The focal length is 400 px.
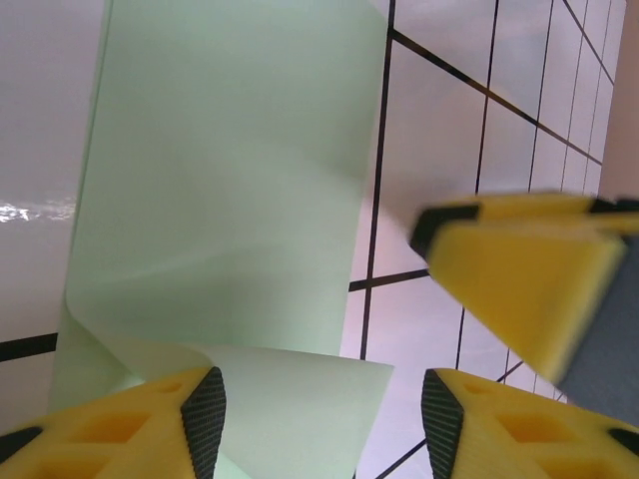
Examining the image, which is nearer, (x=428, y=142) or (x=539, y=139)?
(x=428, y=142)

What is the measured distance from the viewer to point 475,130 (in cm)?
22.1

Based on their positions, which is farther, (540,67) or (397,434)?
(540,67)

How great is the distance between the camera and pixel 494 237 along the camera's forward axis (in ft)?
0.32

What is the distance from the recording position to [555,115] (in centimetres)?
33.0

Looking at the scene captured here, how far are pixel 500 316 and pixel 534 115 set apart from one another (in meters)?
0.25

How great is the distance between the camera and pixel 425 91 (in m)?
0.18

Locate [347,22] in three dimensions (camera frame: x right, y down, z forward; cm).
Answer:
(1.0, -7.6, 13.6)

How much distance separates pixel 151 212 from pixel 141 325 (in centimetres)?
2.8

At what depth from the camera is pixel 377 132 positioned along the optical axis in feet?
0.51

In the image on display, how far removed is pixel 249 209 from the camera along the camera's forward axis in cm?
11.6

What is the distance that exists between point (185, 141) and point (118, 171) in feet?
0.06

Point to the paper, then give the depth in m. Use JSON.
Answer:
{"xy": [229, 180], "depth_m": 0.110}

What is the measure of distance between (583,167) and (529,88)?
0.21 m

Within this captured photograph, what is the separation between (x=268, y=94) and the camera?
0.380 ft

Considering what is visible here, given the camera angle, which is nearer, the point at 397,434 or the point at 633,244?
the point at 633,244

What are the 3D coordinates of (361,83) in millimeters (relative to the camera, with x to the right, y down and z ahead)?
(16, -58, 145)

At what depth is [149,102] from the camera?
9.2cm
